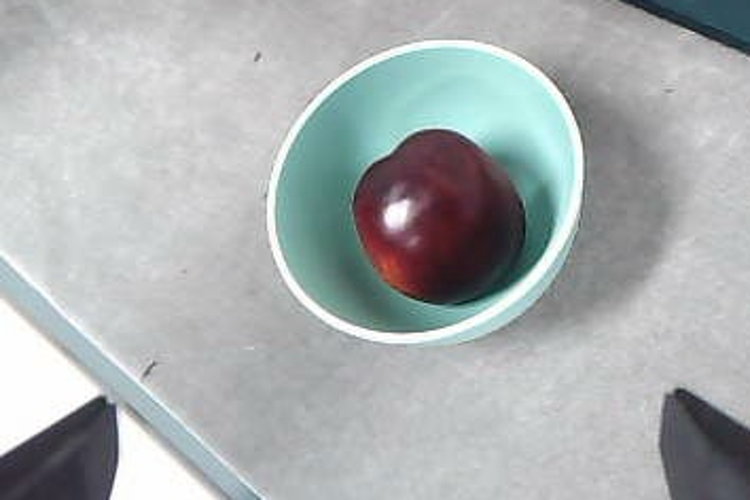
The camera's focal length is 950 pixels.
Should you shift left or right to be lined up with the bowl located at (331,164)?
Looks like left.
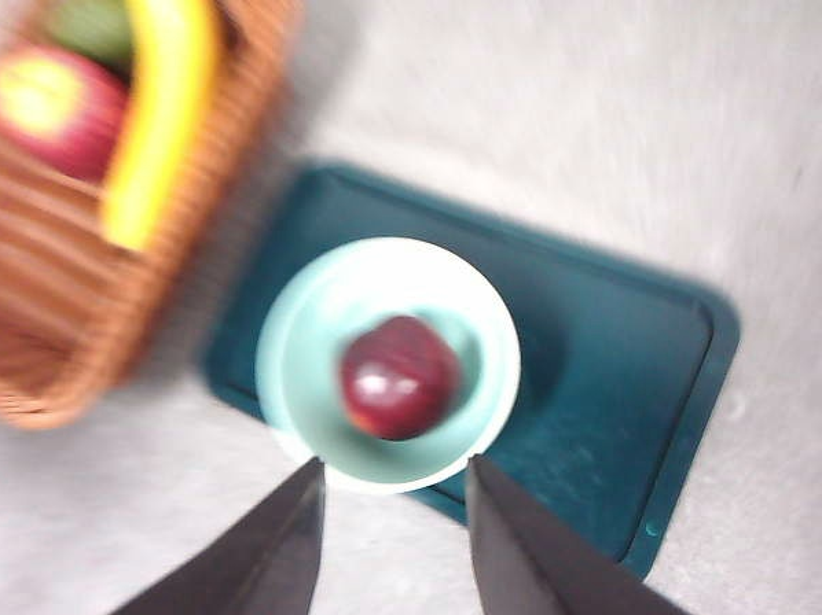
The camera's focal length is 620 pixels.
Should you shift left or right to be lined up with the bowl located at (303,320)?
Looks like left.
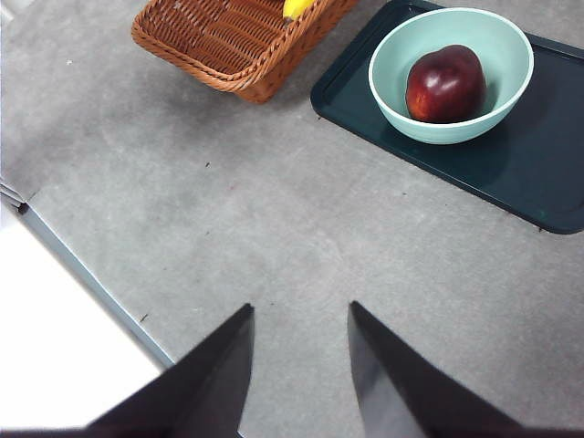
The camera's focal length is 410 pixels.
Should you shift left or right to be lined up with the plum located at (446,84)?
Looks like right.
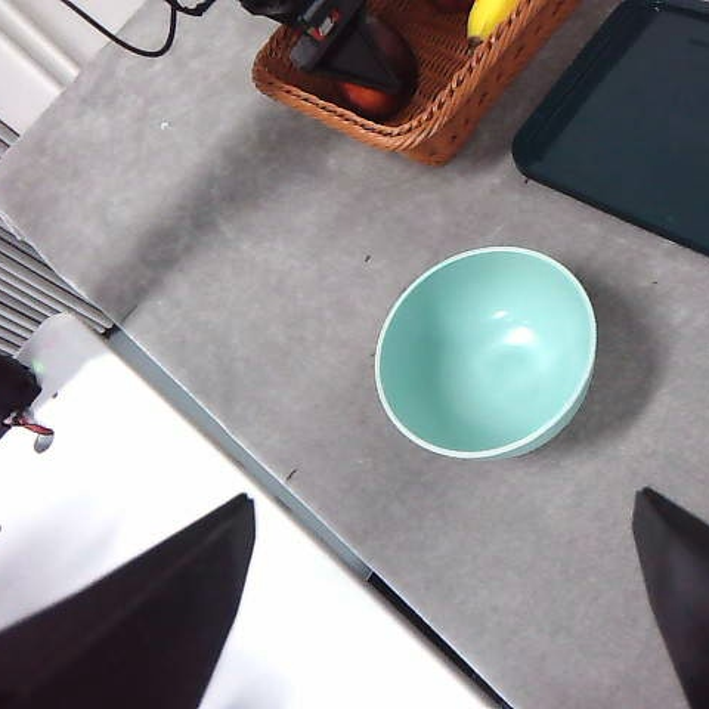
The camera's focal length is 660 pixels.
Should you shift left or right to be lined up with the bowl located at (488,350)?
Looks like right.
